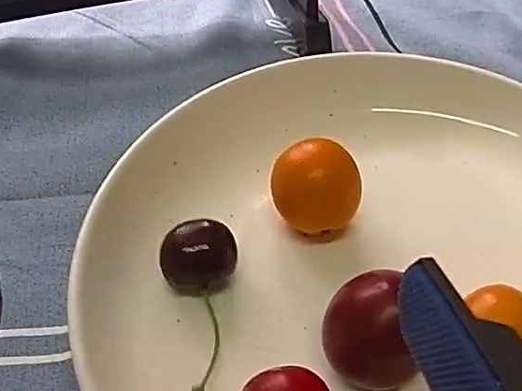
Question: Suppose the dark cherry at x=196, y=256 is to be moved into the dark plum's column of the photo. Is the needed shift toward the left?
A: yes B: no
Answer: B: no

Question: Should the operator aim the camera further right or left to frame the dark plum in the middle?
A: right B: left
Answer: A: right

